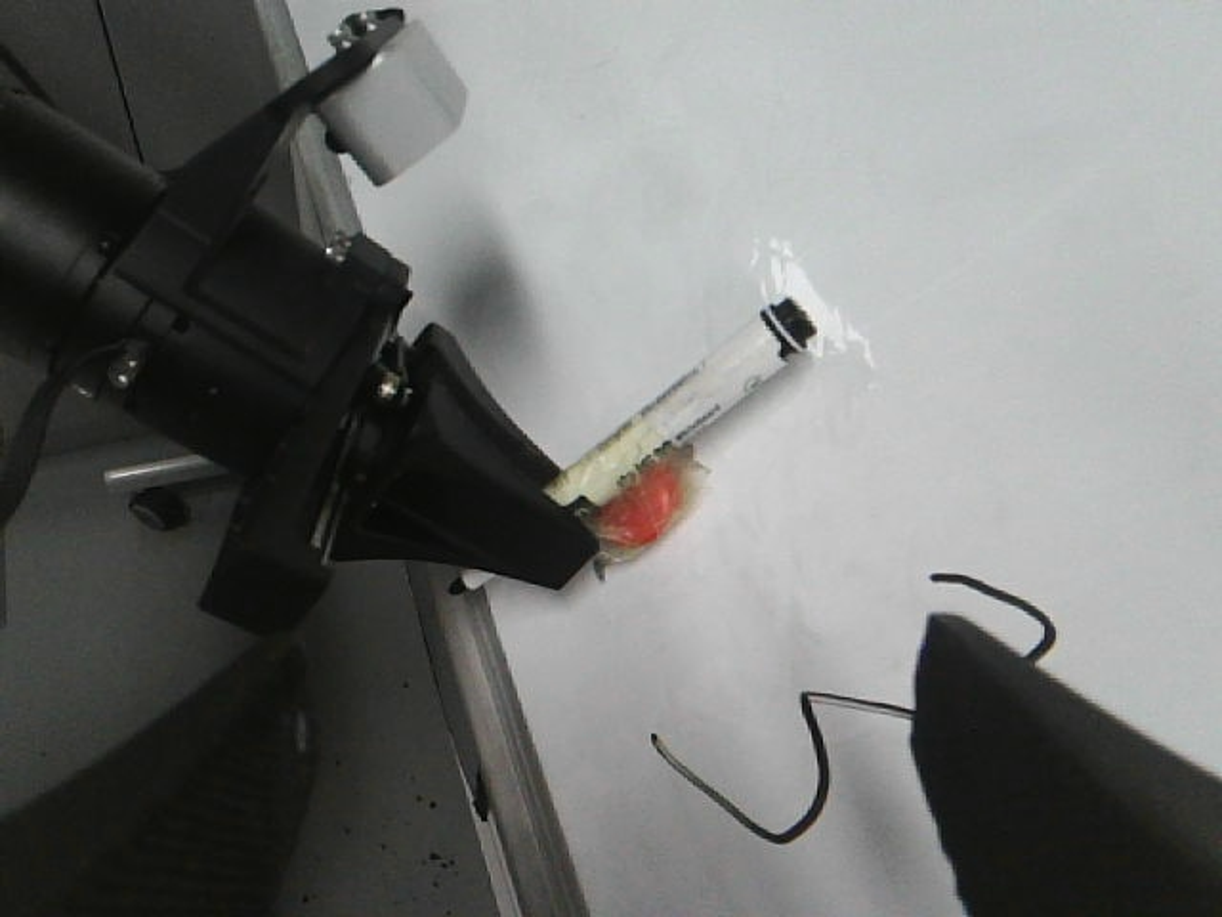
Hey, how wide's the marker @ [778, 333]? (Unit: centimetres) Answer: About 1.5 cm, judging by the image.
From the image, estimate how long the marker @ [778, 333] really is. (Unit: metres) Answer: My estimate is 0.085 m.
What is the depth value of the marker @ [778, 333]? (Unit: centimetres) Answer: The depth is 24.6 cm.
